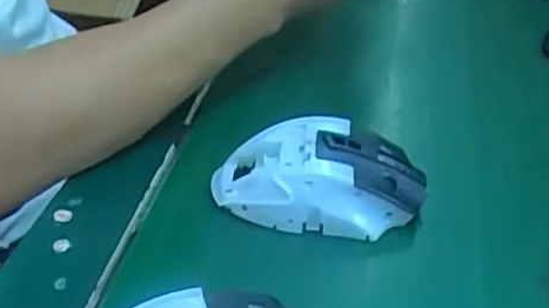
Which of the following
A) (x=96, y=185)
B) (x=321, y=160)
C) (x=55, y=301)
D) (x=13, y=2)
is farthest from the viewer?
(x=13, y=2)

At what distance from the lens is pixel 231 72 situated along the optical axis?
0.448m

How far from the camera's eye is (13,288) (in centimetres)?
33.1

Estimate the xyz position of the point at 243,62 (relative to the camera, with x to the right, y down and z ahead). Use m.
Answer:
(-0.020, -0.061, 0.446)

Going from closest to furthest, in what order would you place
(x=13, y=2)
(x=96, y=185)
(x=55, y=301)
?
(x=55, y=301), (x=96, y=185), (x=13, y=2)

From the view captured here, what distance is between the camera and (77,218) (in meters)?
0.371

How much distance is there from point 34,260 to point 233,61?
178mm

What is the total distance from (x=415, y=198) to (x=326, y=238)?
0.054 metres

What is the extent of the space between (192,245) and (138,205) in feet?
0.134

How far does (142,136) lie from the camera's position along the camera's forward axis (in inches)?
16.69

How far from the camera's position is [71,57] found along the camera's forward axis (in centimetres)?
37.7

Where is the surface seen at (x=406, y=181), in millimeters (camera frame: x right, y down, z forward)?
(72, 15, 367)

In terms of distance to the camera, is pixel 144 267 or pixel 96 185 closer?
pixel 144 267

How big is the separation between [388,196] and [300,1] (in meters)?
0.162

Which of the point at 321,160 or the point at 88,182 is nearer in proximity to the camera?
the point at 321,160

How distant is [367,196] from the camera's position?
1.165 feet

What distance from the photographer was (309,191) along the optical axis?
353 millimetres

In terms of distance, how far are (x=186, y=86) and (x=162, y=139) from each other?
38 mm

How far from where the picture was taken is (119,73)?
0.396 meters

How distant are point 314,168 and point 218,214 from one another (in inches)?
2.36

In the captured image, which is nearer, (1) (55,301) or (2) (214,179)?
(1) (55,301)

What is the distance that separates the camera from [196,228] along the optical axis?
0.367 m

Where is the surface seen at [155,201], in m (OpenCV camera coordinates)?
(-0.069, 0.028, 0.388)
